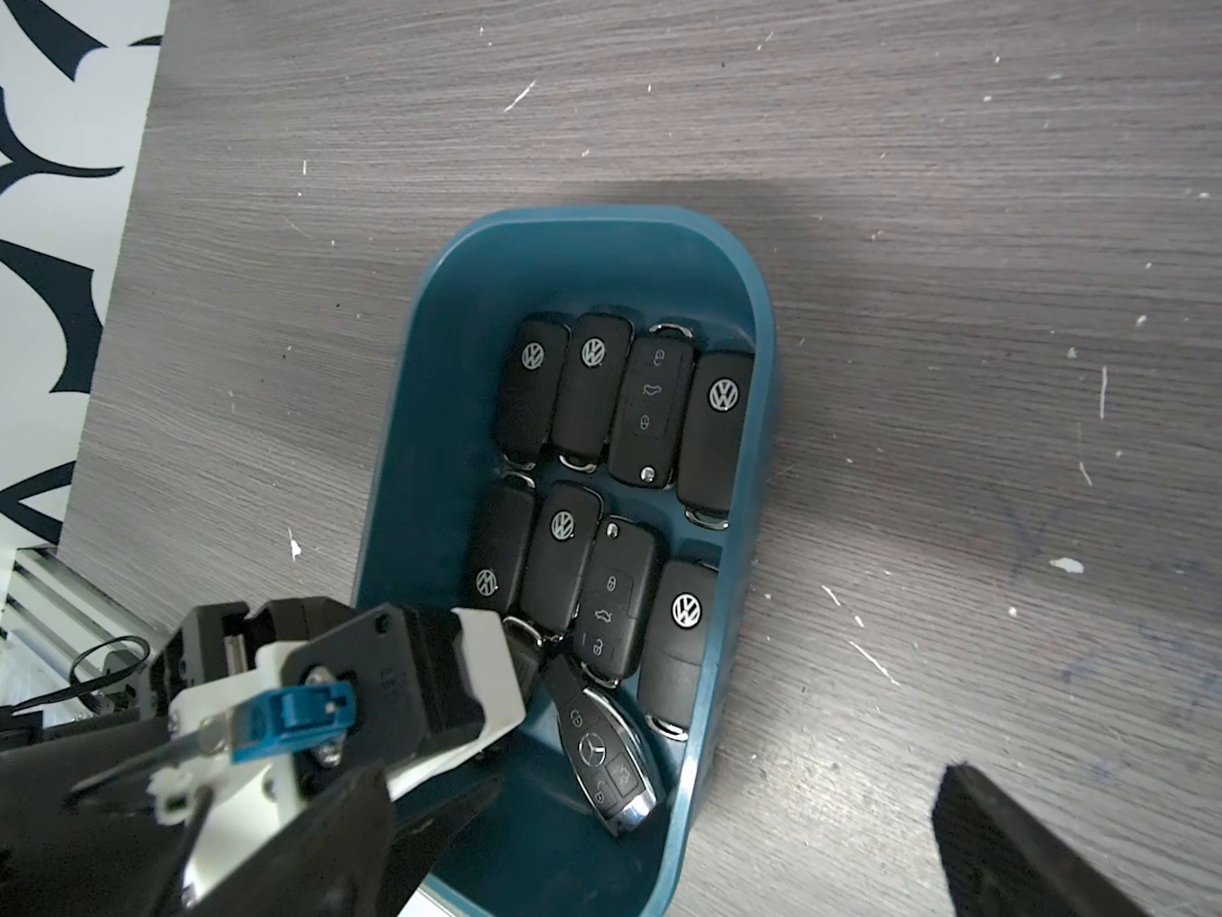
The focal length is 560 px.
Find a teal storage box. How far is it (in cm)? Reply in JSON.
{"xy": [571, 891], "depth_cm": 20.7}
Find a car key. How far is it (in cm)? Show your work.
Location: (622, 568)
Endpoints: (598, 681), (632, 522)
Apparent size = sqrt((632 - 598)^2 + (681 - 522)^2) = 163 px
Real size: about 6.7 cm
Distance from the camera = focal length * real size / apparent size = 560 * 6.7 / 163 = 23.0 cm
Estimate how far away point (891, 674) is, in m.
0.216
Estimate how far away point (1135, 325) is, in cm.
19.2
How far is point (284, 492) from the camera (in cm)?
38.4
